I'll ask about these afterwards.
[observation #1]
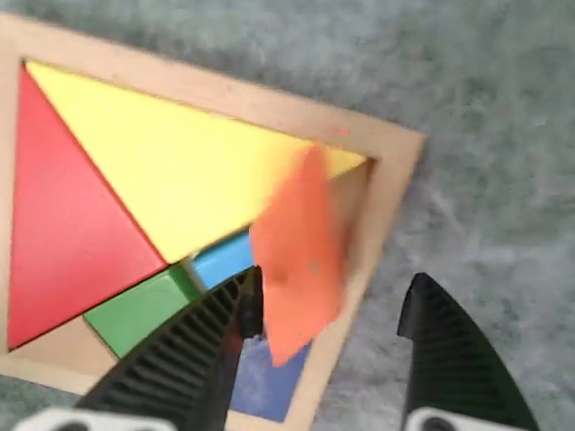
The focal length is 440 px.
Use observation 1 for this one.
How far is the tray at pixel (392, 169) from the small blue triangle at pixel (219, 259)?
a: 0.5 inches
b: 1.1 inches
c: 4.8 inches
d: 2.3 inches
d
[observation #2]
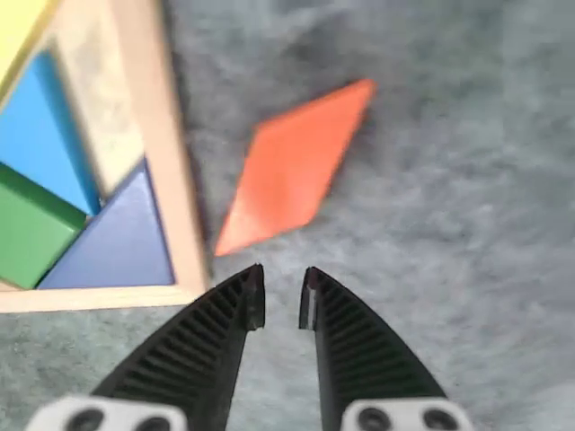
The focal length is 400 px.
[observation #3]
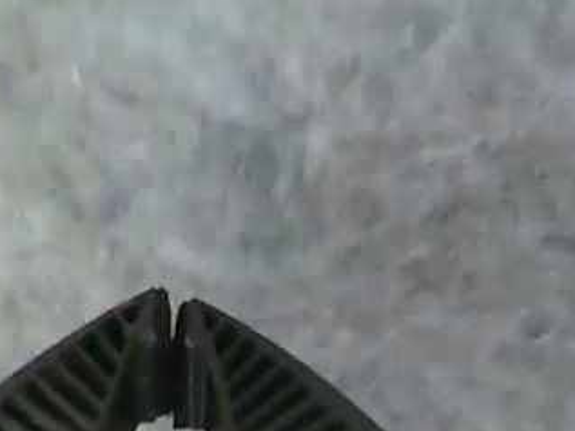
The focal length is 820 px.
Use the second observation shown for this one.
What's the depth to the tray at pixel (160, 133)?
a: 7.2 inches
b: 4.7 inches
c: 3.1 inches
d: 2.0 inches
b
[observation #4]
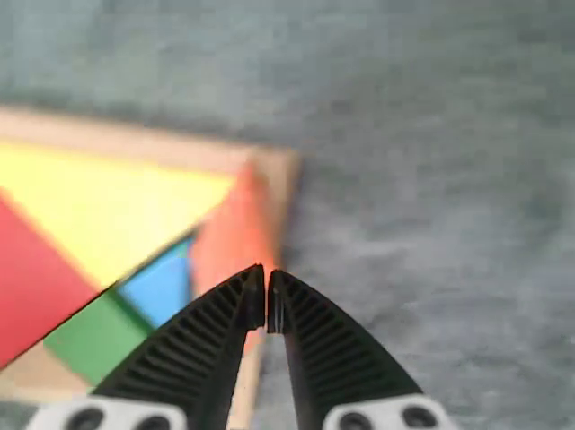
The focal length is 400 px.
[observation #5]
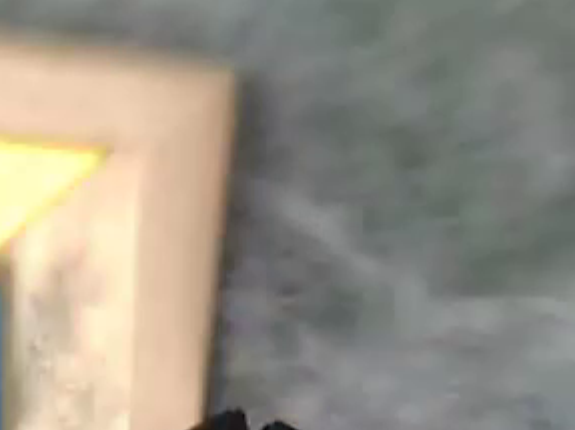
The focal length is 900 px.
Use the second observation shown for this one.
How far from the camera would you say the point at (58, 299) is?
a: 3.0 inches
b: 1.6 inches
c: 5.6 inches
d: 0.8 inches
c
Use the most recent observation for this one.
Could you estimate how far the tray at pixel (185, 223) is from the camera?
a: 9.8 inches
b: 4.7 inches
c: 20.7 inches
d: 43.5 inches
b
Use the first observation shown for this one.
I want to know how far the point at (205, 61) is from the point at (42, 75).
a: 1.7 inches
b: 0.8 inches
a
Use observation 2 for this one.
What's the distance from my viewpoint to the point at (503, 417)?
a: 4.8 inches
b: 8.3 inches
b
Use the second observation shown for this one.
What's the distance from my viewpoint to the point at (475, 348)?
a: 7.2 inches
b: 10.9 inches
a
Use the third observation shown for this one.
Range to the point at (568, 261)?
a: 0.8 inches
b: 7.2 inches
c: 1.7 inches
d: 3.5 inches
b
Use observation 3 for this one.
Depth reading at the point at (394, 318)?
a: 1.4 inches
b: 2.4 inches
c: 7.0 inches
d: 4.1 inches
c
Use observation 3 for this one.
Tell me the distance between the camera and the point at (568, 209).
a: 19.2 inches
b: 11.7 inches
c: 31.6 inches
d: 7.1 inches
d
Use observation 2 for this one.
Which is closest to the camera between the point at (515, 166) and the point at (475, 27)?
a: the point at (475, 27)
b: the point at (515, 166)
a
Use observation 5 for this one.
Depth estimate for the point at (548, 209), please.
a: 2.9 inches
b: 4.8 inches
b
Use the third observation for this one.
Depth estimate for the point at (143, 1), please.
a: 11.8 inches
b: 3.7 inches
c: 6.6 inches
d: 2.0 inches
c
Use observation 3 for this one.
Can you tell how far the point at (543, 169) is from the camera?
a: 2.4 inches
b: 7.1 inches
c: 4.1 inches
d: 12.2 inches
b
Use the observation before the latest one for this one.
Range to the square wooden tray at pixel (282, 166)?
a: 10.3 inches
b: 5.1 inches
b
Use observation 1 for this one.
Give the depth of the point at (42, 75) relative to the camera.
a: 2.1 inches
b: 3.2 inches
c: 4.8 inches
c
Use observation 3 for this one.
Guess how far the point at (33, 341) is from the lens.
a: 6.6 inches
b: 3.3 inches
a
